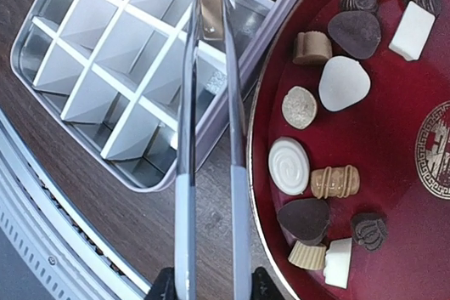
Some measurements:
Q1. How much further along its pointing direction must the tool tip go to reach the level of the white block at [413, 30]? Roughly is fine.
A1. approximately 10 cm

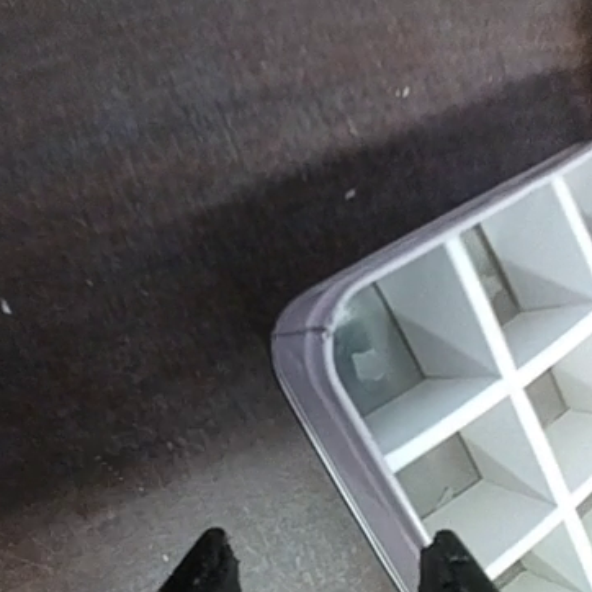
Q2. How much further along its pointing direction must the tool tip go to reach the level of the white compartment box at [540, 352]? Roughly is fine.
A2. approximately 6 cm

